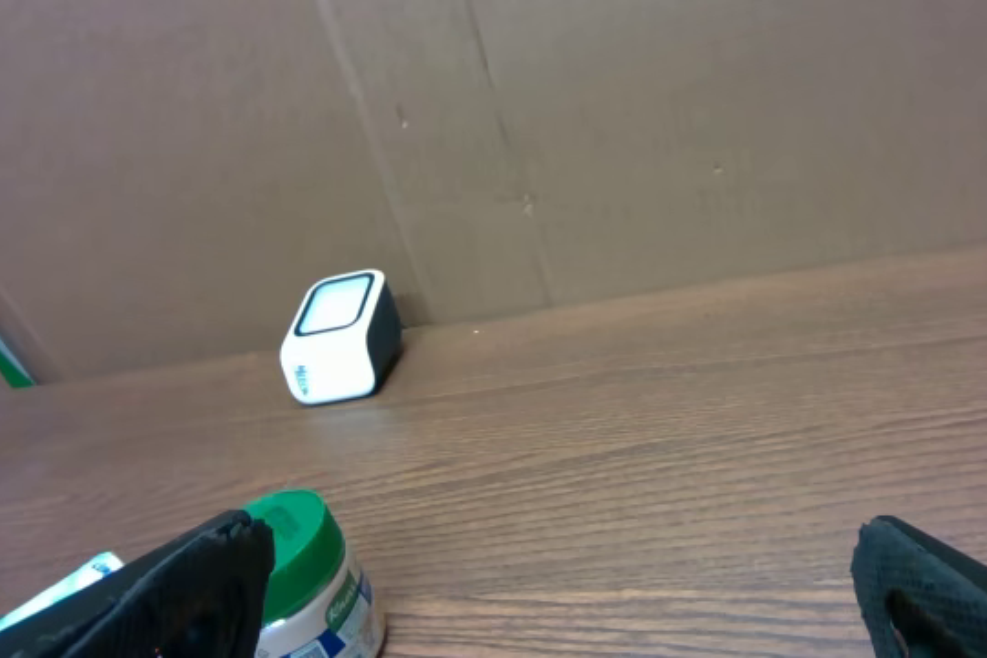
The width of the white barcode scanner seen at (x=342, y=344) is 11.6 centimetres.
Judging by eye, the green-lidded jar seen at (x=320, y=615) is 26.4 centimetres from the camera.
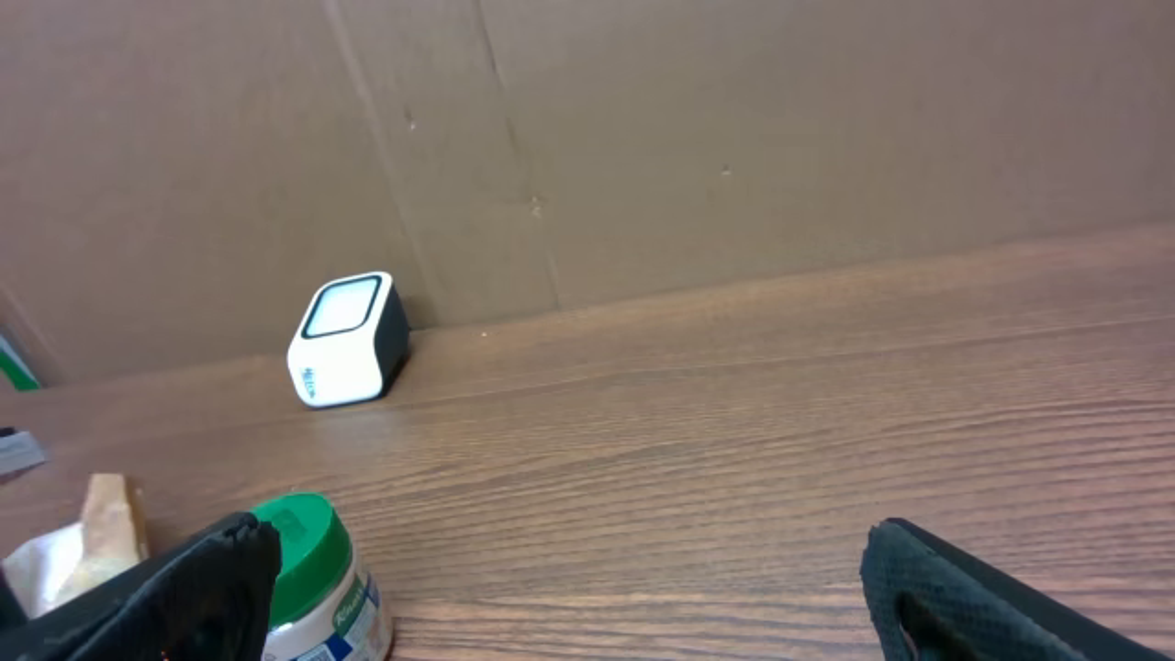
Judging by eye, the green-lidded jar seen at (x=327, y=621) is 26.4 centimetres from the camera.
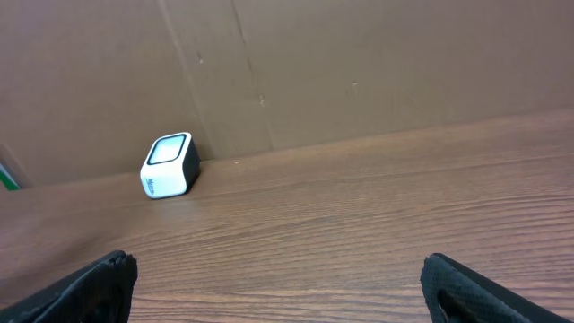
Judging by eye, the white barcode scanner seen at (x=170, y=169) is 55.0 centimetres from the camera.
